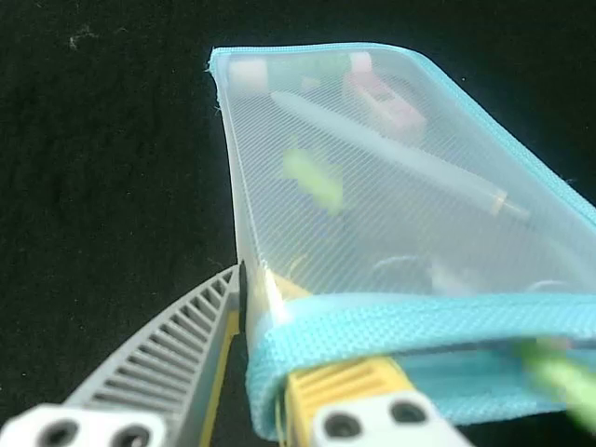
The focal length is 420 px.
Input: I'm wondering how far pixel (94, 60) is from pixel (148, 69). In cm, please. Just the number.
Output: 3.5
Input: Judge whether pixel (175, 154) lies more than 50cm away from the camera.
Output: no
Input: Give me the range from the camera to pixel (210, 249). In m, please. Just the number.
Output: 0.244
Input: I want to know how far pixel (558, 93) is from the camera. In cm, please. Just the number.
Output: 26.6
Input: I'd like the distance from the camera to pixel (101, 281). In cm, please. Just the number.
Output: 23.8
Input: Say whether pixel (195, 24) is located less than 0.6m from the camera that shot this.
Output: yes
